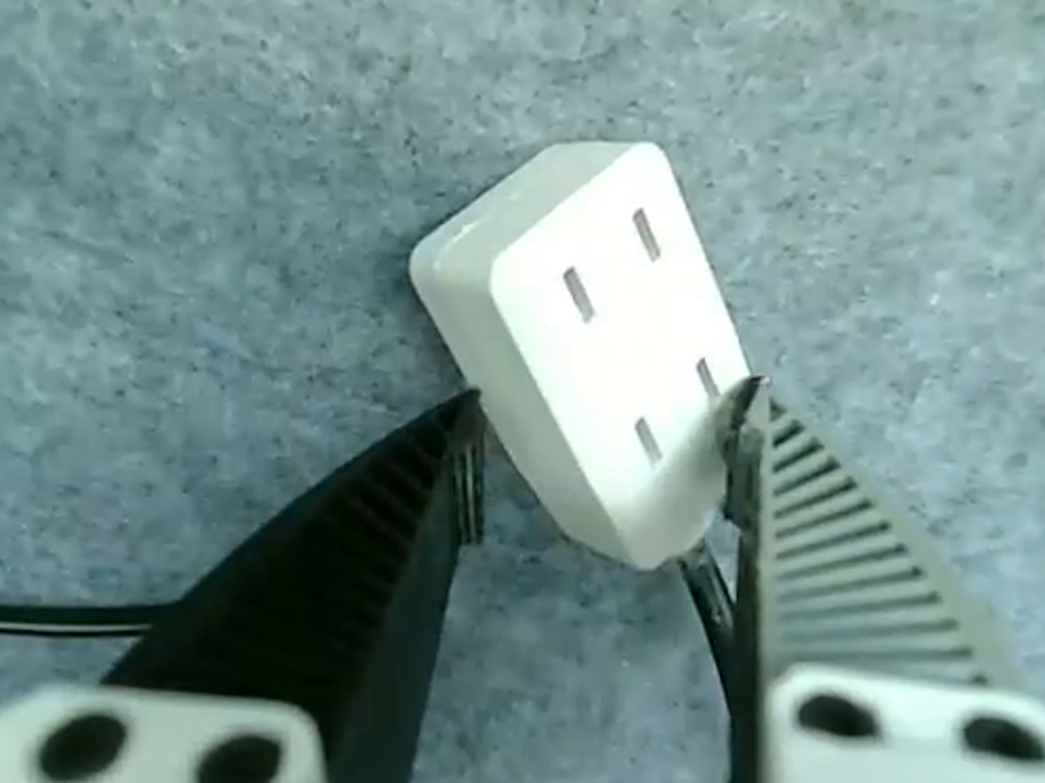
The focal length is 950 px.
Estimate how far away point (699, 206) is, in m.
0.14
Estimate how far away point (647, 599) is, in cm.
16.1
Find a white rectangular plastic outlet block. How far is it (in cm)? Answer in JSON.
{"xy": [567, 286], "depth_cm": 11.6}
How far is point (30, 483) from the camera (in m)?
0.15
